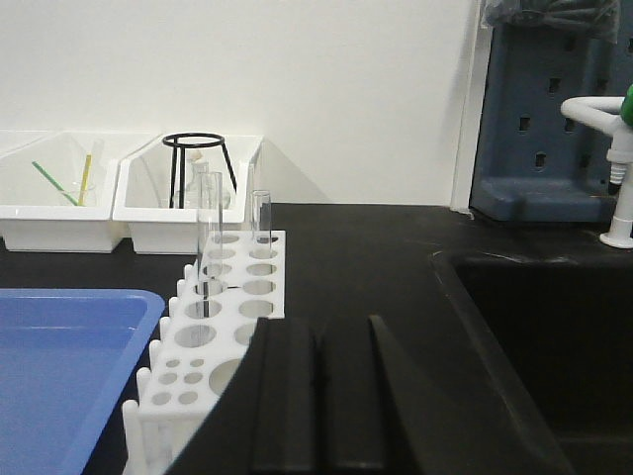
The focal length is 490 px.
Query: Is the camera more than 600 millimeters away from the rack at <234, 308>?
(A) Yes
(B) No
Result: B
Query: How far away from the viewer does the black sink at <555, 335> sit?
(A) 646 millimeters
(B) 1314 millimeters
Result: A
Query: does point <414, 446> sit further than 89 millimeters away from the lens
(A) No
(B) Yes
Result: A
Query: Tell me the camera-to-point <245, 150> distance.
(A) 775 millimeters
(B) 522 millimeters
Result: A
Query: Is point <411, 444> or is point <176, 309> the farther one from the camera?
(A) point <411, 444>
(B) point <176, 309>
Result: B
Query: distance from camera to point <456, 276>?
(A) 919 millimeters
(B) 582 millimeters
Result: B
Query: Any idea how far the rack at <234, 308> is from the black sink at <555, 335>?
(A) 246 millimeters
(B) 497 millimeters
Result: B
